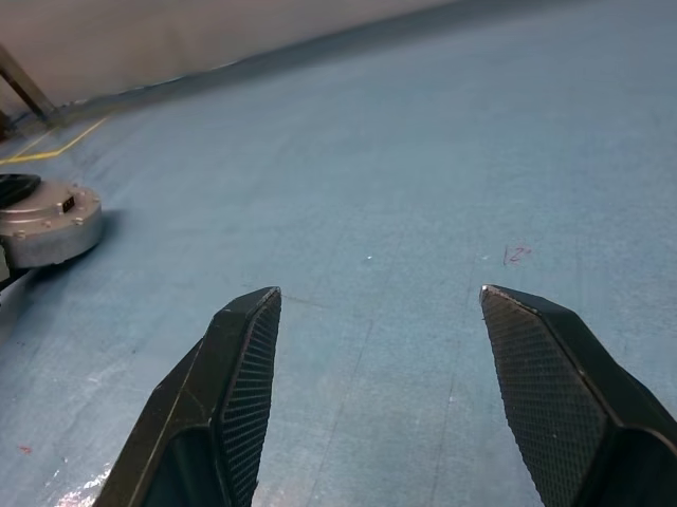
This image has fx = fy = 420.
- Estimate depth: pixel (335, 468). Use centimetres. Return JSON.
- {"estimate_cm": 15.5}
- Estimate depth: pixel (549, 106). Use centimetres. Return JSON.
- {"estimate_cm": 28.3}
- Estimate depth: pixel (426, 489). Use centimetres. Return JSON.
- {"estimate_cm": 13.9}
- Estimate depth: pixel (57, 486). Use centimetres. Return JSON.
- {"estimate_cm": 20.0}
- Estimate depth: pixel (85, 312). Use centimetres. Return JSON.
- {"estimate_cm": 30.6}
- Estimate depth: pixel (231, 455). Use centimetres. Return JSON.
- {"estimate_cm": 6.6}
